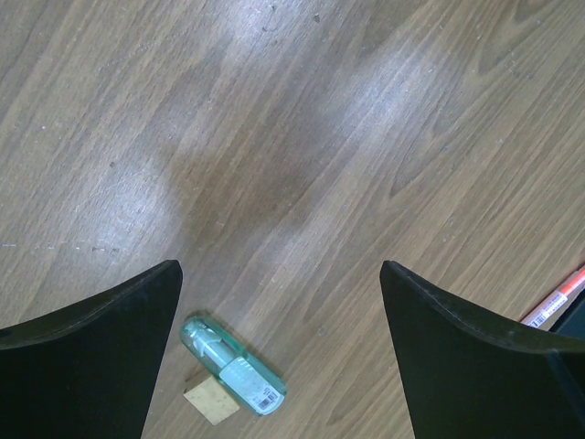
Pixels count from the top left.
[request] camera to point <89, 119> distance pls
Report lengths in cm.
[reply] 18.3 cm
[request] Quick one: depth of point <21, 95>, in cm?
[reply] 17.5 cm
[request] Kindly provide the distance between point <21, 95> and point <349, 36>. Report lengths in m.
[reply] 0.172 m
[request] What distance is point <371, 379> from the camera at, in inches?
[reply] 10.4 in
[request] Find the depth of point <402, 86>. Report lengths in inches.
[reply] 8.2 in
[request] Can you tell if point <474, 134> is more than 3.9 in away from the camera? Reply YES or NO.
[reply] YES
